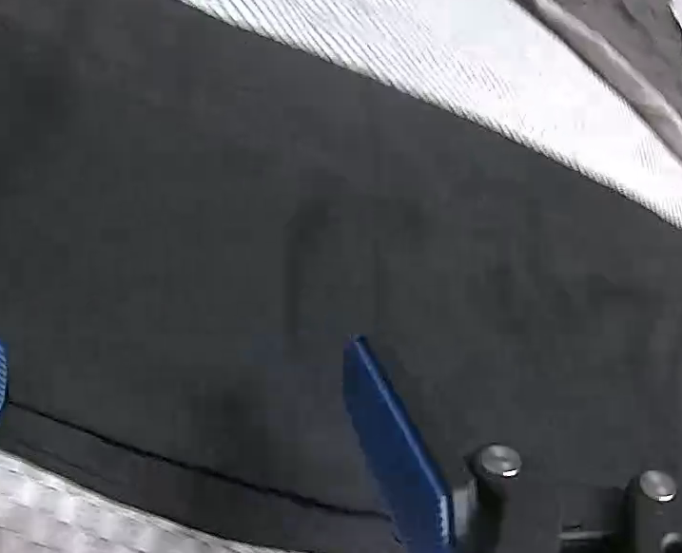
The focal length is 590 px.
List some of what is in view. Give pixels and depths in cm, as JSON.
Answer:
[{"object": "pants", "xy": [154, 199], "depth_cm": 20.2}]

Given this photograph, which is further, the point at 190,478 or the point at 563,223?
the point at 563,223

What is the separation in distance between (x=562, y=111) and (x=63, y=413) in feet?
1.835

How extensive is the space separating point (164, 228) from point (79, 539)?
109mm

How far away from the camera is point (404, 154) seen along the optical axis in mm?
306

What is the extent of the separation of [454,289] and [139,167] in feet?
0.494

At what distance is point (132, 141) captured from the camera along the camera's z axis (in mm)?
207

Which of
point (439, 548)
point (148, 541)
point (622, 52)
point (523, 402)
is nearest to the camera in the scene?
point (439, 548)

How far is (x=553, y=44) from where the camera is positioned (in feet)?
2.152

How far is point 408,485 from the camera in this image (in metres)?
0.093

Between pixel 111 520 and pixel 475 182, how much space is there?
0.855ft

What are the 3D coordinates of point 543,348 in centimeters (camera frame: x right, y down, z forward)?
(10.3, 3.7, 28.3)

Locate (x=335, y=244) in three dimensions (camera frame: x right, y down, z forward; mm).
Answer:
(-2, -13, 243)

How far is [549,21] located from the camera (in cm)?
65.3

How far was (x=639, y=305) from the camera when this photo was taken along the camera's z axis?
352mm

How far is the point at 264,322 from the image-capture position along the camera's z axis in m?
0.204

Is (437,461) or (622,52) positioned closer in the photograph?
(437,461)

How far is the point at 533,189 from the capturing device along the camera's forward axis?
0.360 meters
